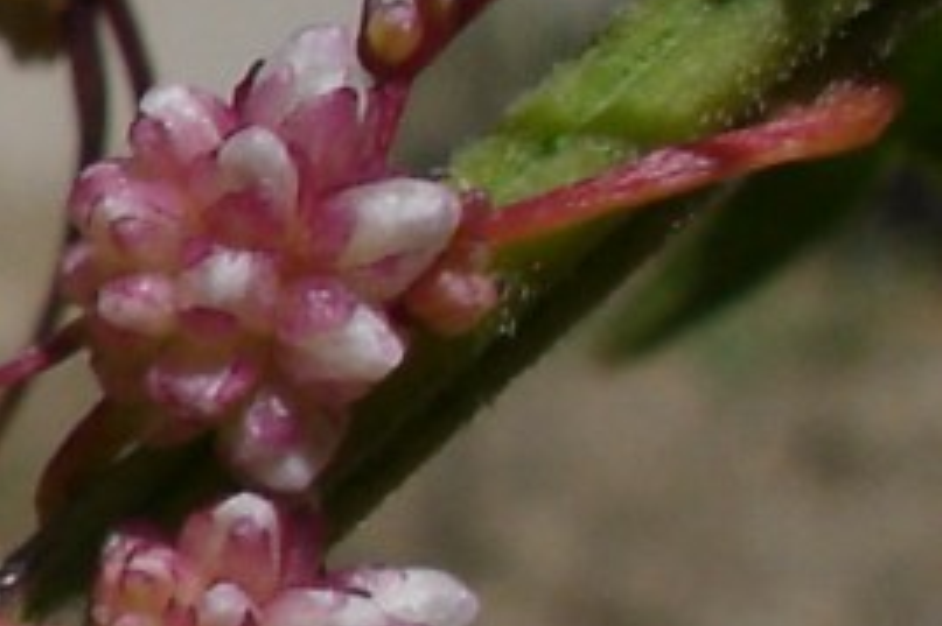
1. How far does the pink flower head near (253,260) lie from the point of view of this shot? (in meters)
0.130 m
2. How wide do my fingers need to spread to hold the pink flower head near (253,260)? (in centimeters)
1.0 cm
